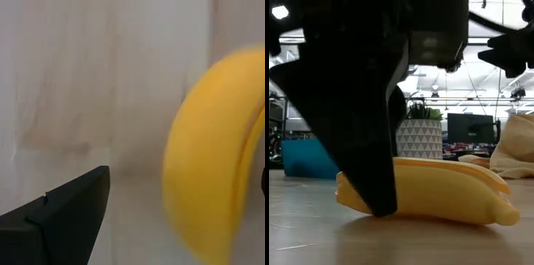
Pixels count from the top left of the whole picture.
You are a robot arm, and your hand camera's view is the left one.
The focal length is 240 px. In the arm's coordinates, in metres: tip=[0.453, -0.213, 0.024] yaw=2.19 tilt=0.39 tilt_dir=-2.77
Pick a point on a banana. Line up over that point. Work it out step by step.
Banana: at (223, 147)
Going straight down, the gripper lands at: (187, 176)
Offset right in the picture ≈ 0.015 m
Offset up in the picture ≈ 0.014 m
Picture right, in the arm's axes = (cos(yaw), sin(yaw)) = (cos(2.19), sin(2.19)) = (-0.580, 0.814)
Picture up, in the arm's axes = (-sin(yaw), cos(yaw)) = (-0.814, -0.580)
Move = offset right * picture right + offset up * picture up = 0.015 * (-0.580, 0.814) + 0.014 * (-0.814, -0.580) = (-0.020, 0.004) m
Goal = tip + move = (0.453, -0.213) + (-0.020, 0.004) = (0.433, -0.209) m
Distance to move = sqrt((-0.020)^2 + 0.004^2) = 0.02040 m
Already lined up (within 0.02 m)? 0.02040 >= 0.02, so no
